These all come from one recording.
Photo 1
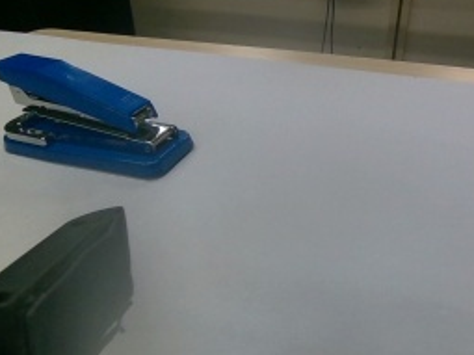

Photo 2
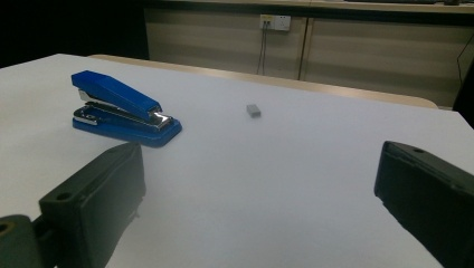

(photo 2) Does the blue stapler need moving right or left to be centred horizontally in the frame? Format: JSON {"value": "right"}
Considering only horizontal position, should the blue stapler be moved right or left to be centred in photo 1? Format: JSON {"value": "right"}
